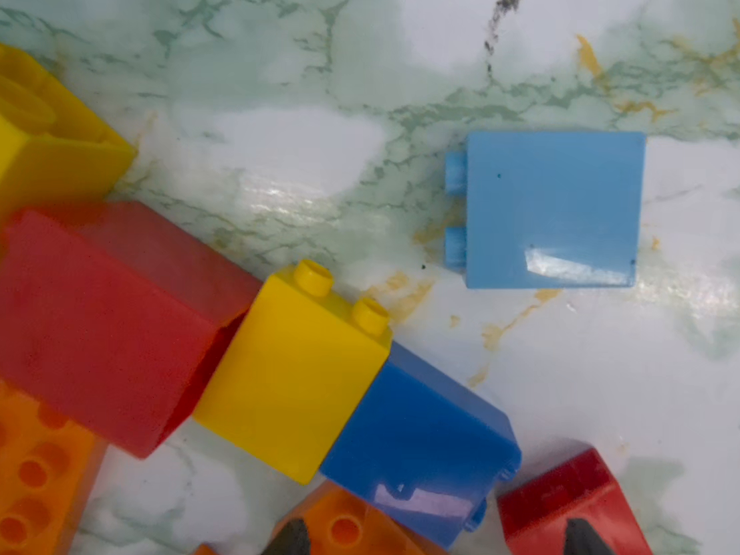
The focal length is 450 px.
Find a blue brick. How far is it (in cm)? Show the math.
Position in the image: (421, 454)
Edges: (358, 407), (490, 490)
Apparent size = sqrt((490 - 358)^2 + (490 - 407)^2) = 156 px
Real size: about 3.8 cm
Depth = focal length * real size / apparent size = 450 * 3.8 / 156 = 11.0 cm
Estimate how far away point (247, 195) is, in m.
0.110
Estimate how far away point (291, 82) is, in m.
0.106
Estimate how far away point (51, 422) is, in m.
0.107
